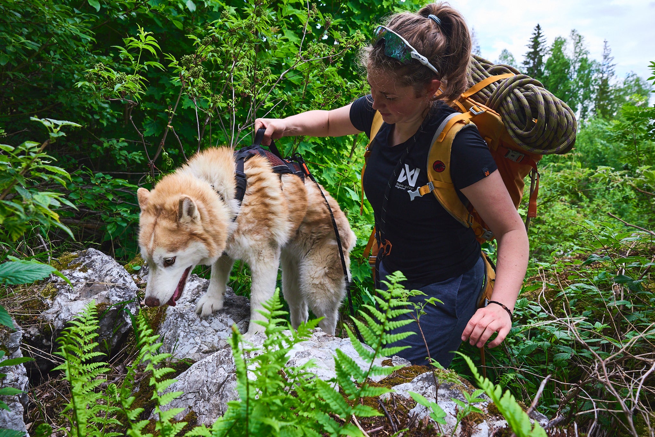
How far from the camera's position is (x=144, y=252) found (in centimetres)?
283

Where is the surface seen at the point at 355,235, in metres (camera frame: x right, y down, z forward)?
(0.32, 0.19, 4.34)

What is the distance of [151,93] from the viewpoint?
4027mm

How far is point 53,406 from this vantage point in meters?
2.39

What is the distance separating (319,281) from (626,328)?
2.43m

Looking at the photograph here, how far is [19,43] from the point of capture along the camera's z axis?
2879 millimetres

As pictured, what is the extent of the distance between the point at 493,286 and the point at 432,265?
43 centimetres

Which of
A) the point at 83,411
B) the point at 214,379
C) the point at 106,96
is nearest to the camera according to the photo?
the point at 83,411

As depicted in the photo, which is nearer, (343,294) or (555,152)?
(555,152)

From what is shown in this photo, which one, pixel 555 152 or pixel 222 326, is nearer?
pixel 555 152

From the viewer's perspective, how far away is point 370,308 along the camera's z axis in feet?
3.75

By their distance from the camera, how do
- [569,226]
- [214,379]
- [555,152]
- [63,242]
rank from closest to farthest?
[214,379]
[555,152]
[63,242]
[569,226]

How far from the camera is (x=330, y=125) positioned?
11.3ft

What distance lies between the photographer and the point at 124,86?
10.0 ft

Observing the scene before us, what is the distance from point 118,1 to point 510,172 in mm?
3692

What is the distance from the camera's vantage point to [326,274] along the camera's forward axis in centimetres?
344

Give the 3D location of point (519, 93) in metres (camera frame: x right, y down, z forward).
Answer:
(1.18, -0.77, 2.32)

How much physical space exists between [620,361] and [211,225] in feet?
9.61

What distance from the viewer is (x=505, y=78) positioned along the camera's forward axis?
8.34 feet

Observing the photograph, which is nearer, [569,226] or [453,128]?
[453,128]

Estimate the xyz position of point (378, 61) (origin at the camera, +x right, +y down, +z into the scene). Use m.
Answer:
(0.32, -0.98, 2.37)

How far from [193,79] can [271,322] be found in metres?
2.87

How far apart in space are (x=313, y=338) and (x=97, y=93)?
2.75 m
